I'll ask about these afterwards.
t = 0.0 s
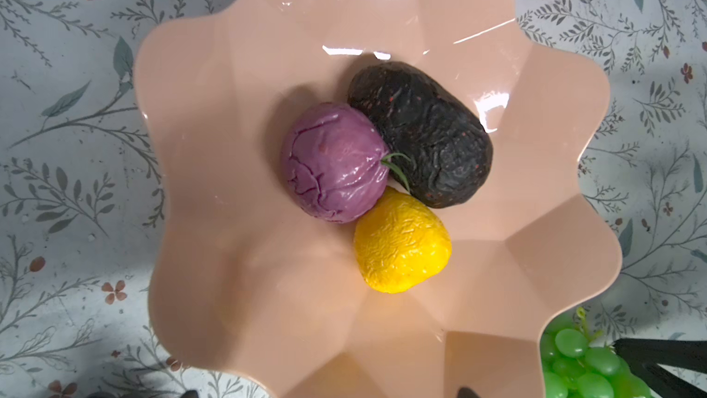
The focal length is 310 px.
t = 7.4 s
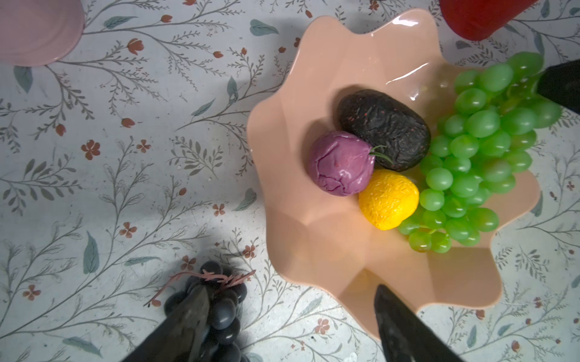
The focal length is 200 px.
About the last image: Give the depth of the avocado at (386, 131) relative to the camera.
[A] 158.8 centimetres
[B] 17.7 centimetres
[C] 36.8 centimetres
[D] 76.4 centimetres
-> [B] 17.7 centimetres
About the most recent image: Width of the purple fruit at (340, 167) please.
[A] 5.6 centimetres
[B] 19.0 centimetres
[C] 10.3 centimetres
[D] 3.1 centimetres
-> [A] 5.6 centimetres
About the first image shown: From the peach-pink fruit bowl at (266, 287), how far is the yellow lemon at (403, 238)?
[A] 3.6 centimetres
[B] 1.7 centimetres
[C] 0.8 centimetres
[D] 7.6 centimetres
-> [D] 7.6 centimetres
